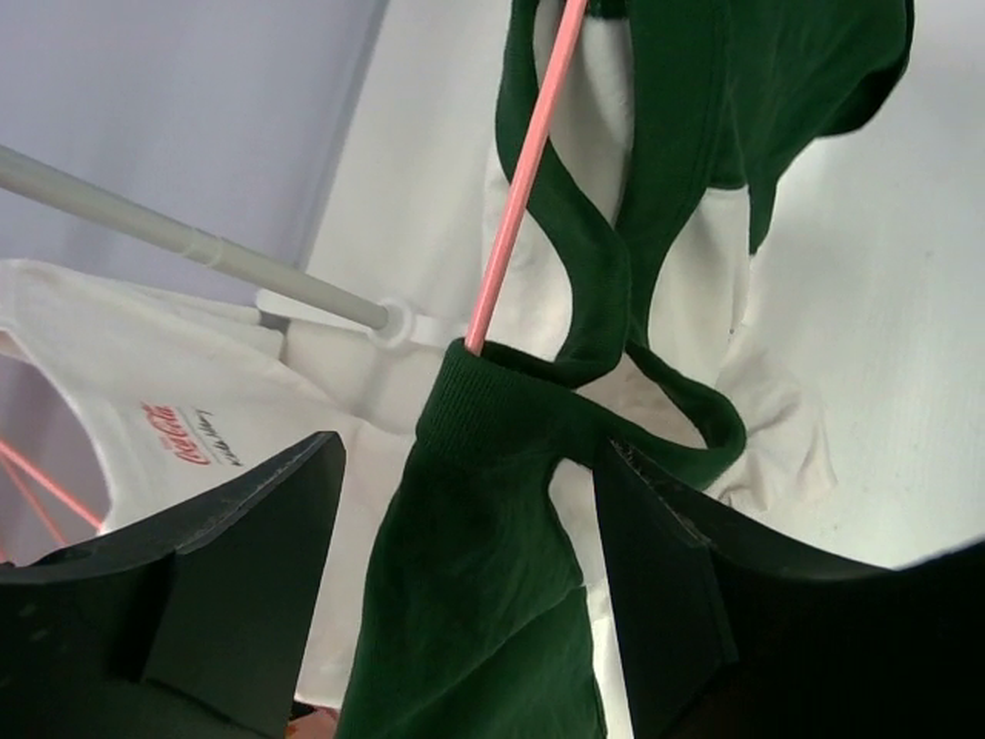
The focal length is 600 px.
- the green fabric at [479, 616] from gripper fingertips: 0.047 metres
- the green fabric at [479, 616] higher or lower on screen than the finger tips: lower
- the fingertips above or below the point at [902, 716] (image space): above
